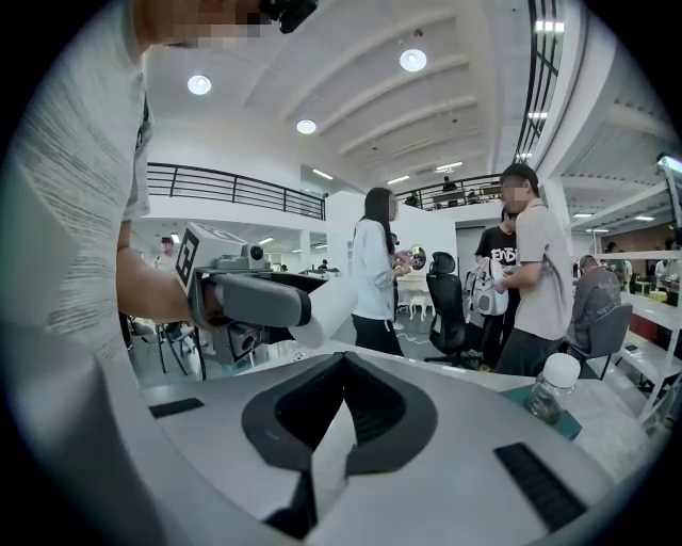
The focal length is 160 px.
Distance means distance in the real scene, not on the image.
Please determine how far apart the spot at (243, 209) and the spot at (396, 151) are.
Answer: 20.0 feet
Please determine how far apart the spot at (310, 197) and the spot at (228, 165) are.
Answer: 9.0 feet
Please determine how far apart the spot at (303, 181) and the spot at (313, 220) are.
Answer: 5.2 feet
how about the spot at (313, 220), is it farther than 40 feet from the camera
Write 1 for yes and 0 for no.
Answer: 0
